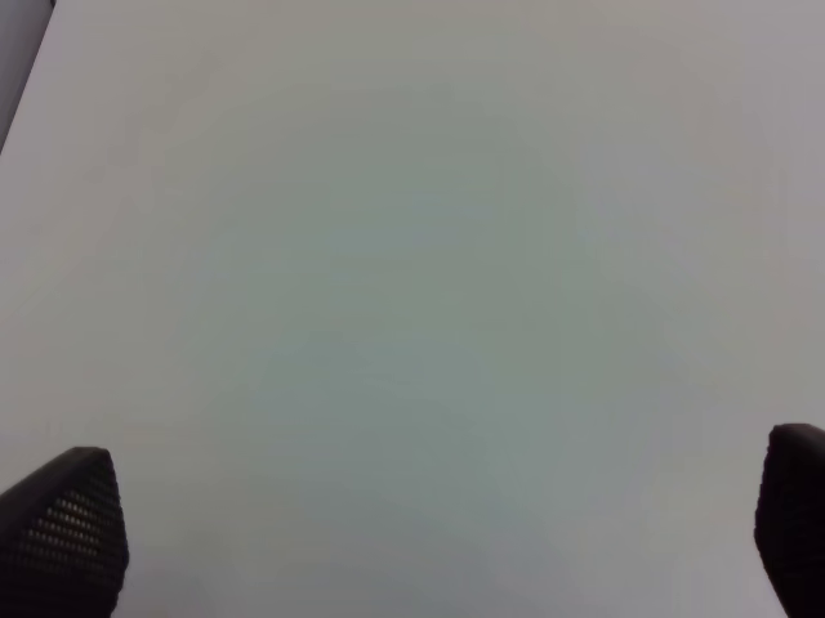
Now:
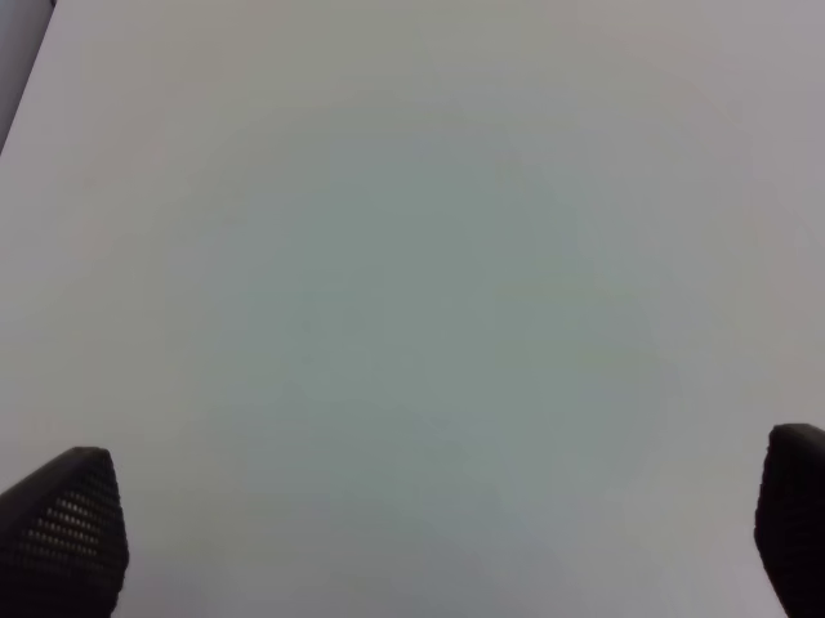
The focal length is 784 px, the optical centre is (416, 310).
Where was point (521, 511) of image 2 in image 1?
[521, 512]
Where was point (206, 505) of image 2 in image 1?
[206, 505]
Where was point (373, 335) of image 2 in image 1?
[373, 335]
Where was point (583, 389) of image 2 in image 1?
[583, 389]
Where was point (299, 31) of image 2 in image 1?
[299, 30]
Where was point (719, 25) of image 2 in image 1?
[720, 24]
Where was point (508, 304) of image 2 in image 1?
[508, 304]
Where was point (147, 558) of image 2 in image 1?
[147, 558]
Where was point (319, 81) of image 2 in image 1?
[319, 81]
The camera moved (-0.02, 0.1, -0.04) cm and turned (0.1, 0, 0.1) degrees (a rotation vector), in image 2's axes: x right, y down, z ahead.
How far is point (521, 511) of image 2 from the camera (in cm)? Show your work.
In image 1: (521, 512)
Lens distortion: small
Corrected for the turn = (521, 512) rotated by (-0.1, 0, -0.1) degrees = (521, 513)
Parallax in y = 513 − 511 = 2 px, too small to triangulate
Estimated depth ≈ 36.7 cm
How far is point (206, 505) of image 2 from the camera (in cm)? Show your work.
In image 1: (206, 505)
Lens distortion: small
Corrected for the turn = (206, 505) rotated by (-0.1, 0, -0.1) degrees = (206, 507)
Parallax in y = 507 − 505 = 2 px, too small to triangulate
Estimated depth ≈ 37.3 cm
